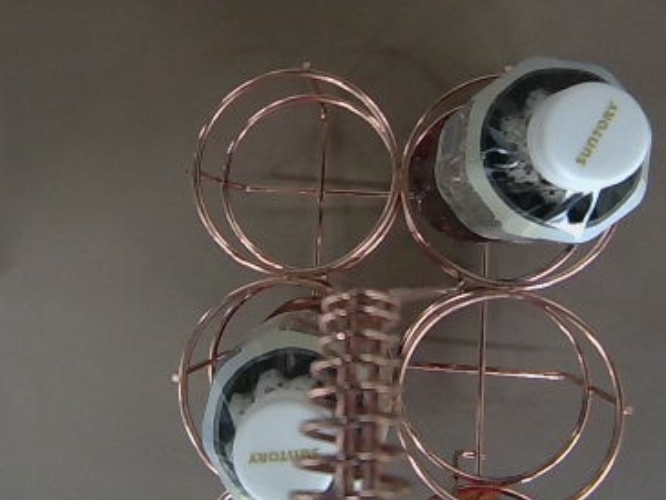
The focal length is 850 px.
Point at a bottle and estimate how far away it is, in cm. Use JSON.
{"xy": [542, 157], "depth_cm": 26.8}
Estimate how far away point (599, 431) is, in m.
0.446
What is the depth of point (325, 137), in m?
0.467
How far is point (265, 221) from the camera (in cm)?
47.8
